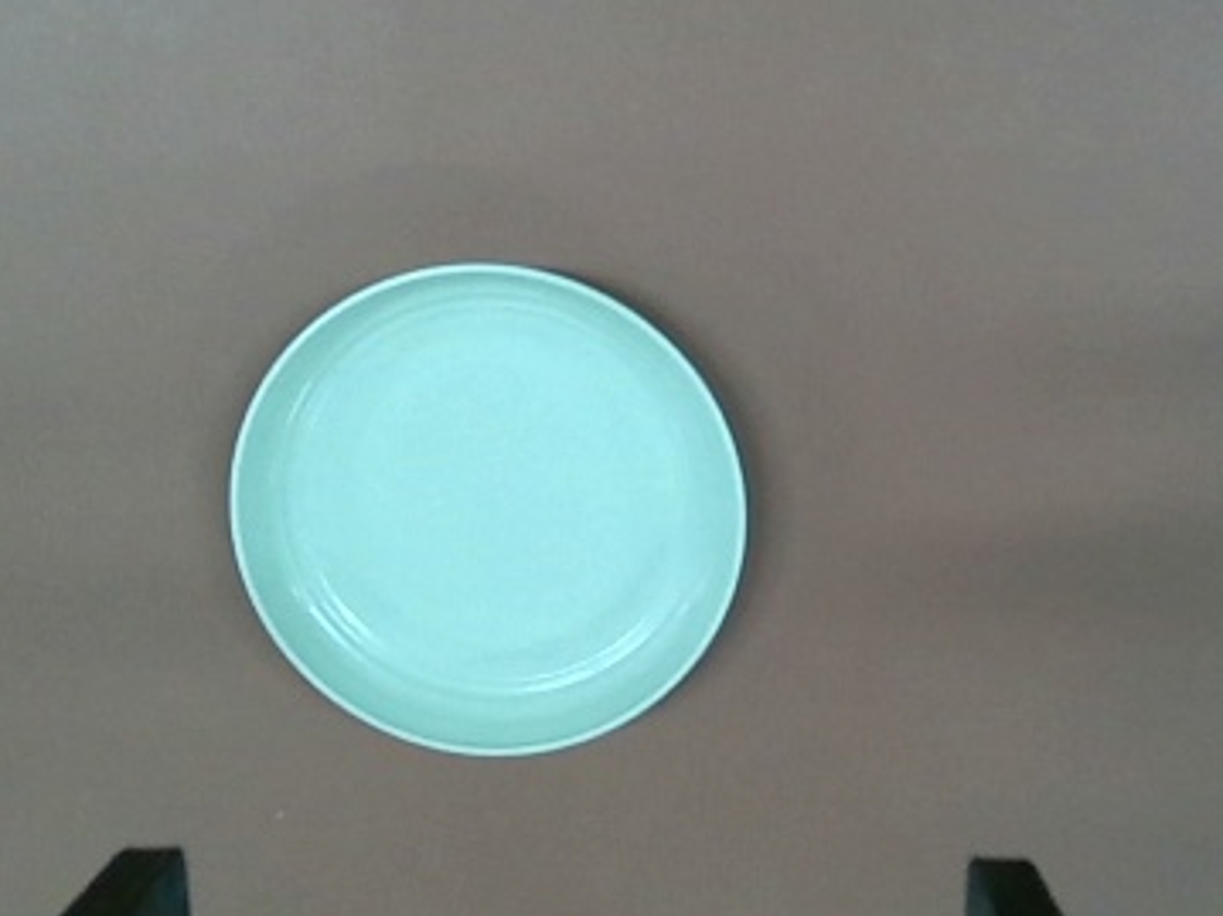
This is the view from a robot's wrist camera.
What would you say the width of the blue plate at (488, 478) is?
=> 19.8 cm or so.
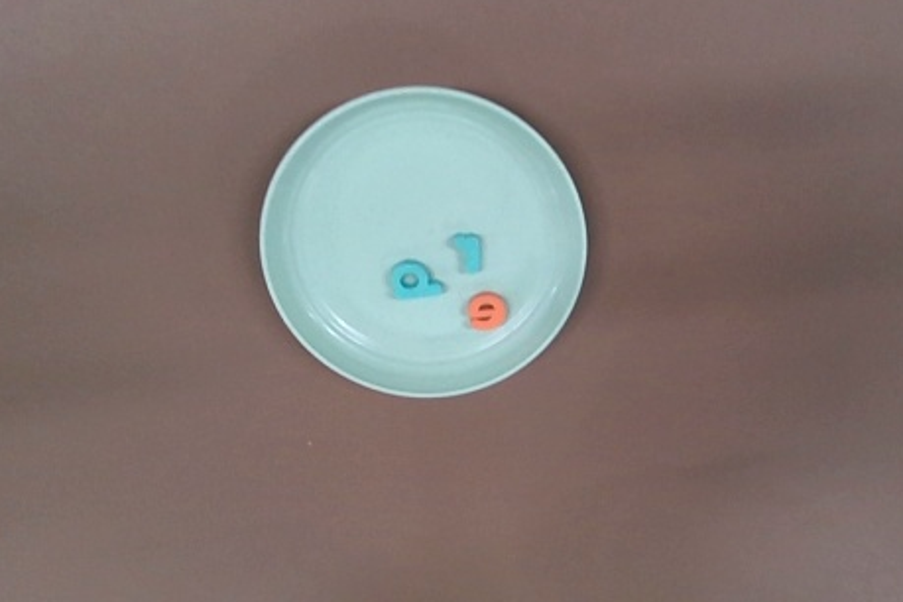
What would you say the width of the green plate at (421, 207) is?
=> 19.7 cm or so.
